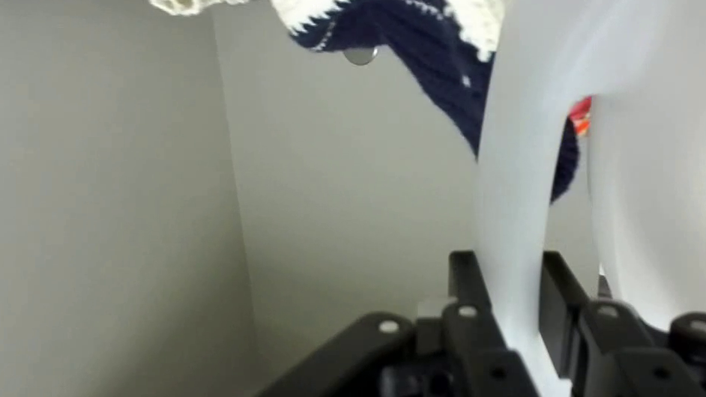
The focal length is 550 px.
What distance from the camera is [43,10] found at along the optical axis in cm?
105.1

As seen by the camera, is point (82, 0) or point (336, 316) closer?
point (82, 0)

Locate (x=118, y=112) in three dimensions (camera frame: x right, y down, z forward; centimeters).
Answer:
(-47.6, -17.4, 118.6)

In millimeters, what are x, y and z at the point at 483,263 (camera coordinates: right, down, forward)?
(39, 20, 162)

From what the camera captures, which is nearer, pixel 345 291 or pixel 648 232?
pixel 648 232

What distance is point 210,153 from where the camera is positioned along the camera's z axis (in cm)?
138.7

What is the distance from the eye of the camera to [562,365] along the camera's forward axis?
0.135 m

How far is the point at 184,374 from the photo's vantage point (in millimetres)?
1405

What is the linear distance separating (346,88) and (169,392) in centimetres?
85.5

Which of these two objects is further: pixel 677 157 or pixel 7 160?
pixel 7 160

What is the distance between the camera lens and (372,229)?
4.041 ft

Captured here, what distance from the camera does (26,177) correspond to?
1.058 m

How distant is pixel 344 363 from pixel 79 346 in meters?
1.236

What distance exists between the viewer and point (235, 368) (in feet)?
5.083

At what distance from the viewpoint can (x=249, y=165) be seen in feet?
4.728

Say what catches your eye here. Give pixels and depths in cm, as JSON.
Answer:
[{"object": "handle", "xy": [515, 181], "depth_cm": 15.3}]

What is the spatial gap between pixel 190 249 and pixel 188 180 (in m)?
0.171

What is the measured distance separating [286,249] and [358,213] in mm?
277
